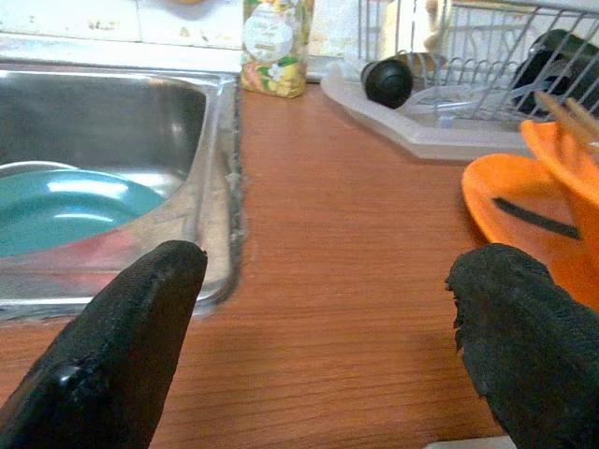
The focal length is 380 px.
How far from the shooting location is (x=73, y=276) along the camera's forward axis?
162 millimetres

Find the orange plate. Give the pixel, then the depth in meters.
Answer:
(493, 178), 0.267 meters

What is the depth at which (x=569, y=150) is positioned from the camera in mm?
197

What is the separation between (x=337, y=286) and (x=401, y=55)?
1.257 ft

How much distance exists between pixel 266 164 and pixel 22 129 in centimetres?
38.1

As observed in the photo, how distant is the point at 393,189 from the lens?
266 mm

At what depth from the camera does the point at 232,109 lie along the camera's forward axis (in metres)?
0.386

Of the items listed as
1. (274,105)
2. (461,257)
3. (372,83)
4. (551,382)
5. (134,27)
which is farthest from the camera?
(134,27)

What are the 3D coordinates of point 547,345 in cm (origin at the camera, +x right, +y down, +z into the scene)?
(4.3, 2.2, 6.5)

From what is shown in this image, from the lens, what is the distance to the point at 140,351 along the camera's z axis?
0.066 m

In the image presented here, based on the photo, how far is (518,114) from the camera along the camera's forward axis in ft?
1.264

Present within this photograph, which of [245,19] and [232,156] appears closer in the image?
[232,156]

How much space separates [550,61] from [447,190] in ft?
0.712

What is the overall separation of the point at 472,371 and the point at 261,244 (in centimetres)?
12.9

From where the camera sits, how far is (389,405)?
13.0cm

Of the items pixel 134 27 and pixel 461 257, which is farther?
pixel 134 27

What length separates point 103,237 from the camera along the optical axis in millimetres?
190

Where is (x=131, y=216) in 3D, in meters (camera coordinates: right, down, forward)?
(-0.175, -0.005, 0.393)
